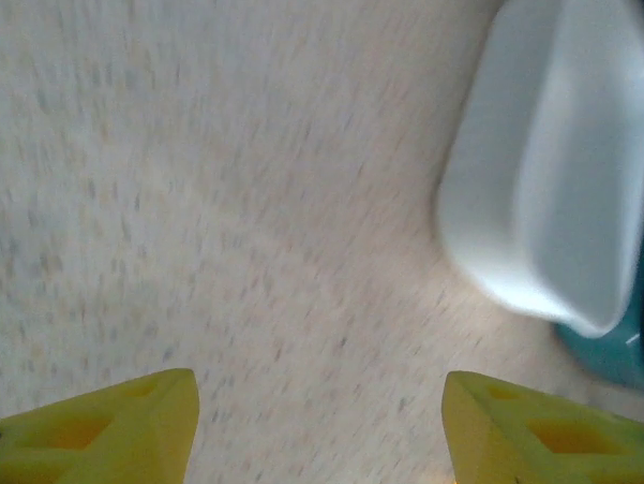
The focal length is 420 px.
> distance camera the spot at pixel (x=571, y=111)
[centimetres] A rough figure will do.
approx. 38 centimetres
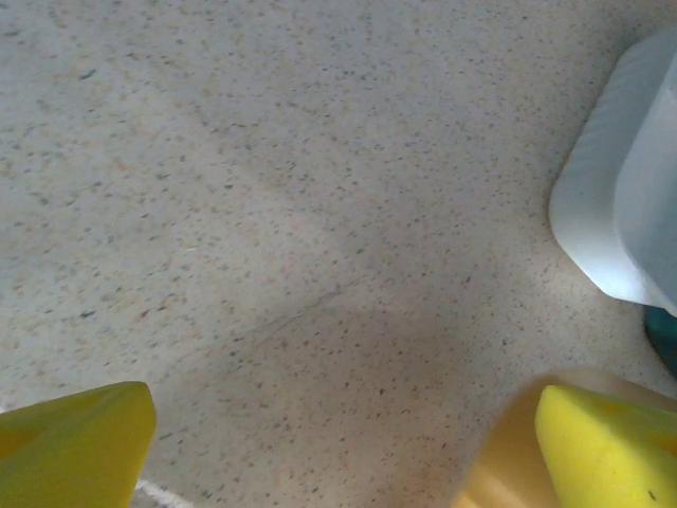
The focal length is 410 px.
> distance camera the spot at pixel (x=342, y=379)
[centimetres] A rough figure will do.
approx. 27 centimetres
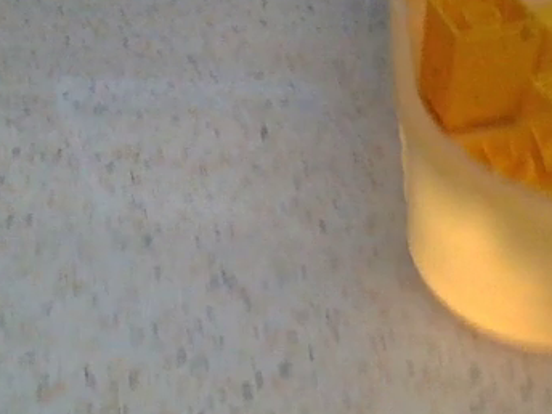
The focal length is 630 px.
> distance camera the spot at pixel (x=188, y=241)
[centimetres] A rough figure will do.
approx. 21 centimetres
